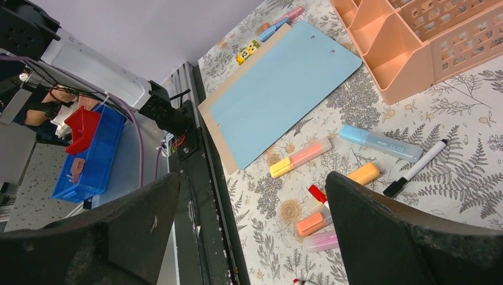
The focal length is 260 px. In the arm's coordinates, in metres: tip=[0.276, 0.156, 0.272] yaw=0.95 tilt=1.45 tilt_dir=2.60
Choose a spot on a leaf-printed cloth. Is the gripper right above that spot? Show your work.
Leaf-printed cloth: at (455, 190)
Where the gripper would land: (369, 246)
Gap right in the picture ≈ 0.113 m
Gap up in the picture ≈ 0.051 m
Picture right, in the arm's axes = (cos(yaw), sin(yaw)) = (cos(0.95), sin(0.95)) = (0.582, 0.813)
Picture up, in the arm's axes = (-sin(yaw), cos(yaw)) = (-0.813, 0.582)
Move = gap right × picture right + gap up × picture up = 0.113 × (0.582, 0.813) + 0.051 × (-0.813, 0.582) = (0.024, 0.122) m
Target = tip + move = (0.276, 0.156) + (0.024, 0.122) = (0.300, 0.278) m
Distance to move = √(0.024² + 0.122²) = 0.124 m
Lined up (within 0.02 m)? 0.124 ≥ 0.02, so no
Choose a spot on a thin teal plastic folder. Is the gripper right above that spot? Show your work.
Thin teal plastic folder: at (306, 65)
Where the gripper would land: (369, 246)
Gap right in the picture ≈ -0.039 m
Gap up in the picture ≈ 0.354 m
Picture right, in the arm's axes = (cos(yaw), sin(yaw)) = (cos(0.95), sin(0.95)) = (0.582, 0.813)
Picture up, in the arm's axes = (-sin(yaw), cos(yaw)) = (-0.813, 0.582)
Move = gap right × picture right + gap up × picture up = -0.039 × (0.582, 0.813) + 0.354 × (-0.813, 0.582) = (-0.310, 0.174) m
Target = tip + move = (0.276, 0.156) + (-0.310, 0.174) = (-0.034, 0.330) m
Distance to move = √((-0.310)² + 0.174²) = 0.355 m
Lined up (within 0.02 m)? 0.355 ≥ 0.02, so no
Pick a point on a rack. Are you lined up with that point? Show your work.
Rack: at (426, 56)
Where the gripper would land: (369, 246)
Gap right in the picture ≈ 0.137 m
Gap up in the picture ≈ 0.205 m
Picture right, in the arm's axes = (cos(yaw), sin(yaw)) = (cos(0.95), sin(0.95)) = (0.582, 0.813)
Picture up, in the arm's axes = (-sin(yaw), cos(yaw)) = (-0.813, 0.582)
Move = gap right × picture right + gap up × picture up = 0.137 × (0.582, 0.813) + 0.205 × (-0.813, 0.582) = (-0.087, 0.231) m
Target = tip + move = (0.276, 0.156) + (-0.087, 0.231) = (0.189, 0.387) m
Distance to move = √((-0.087)² + 0.231²) = 0.247 m
Lined up (within 0.02 m)? 0.247 ≥ 0.02, so no
